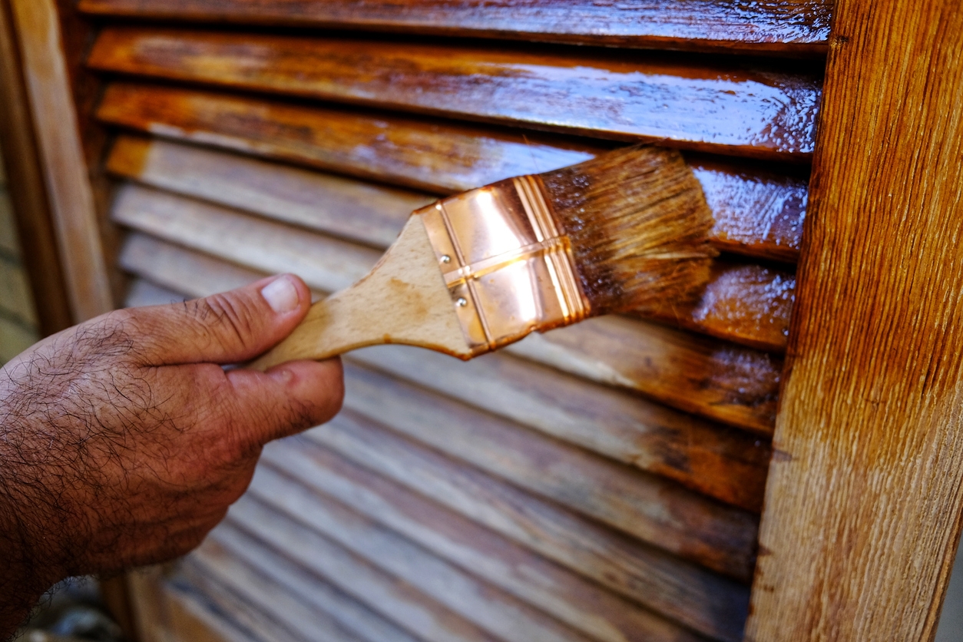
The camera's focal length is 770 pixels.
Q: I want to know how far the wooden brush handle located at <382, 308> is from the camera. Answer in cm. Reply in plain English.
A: The camera is separated from the wooden brush handle located at <382, 308> by 29.1 cm.
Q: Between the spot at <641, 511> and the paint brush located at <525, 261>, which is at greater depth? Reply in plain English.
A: Checking the spot at <641, 511> against the paint brush located at <525, 261>, the farther from the camera turns out to be the spot at <641, 511>.
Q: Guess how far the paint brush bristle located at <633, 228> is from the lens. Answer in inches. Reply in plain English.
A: In camera coordinates, the paint brush bristle located at <633, 228> has a depth of 10.9 in.
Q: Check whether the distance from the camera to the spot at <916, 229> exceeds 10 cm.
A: yes
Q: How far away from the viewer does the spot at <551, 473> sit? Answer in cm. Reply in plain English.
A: The z-distance from the camera to the spot at <551, 473> is 36.2 cm.
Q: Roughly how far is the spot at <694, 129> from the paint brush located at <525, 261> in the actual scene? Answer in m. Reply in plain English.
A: The real-world distance between the spot at <694, 129> and the paint brush located at <525, 261> is approximately 0.083 m.
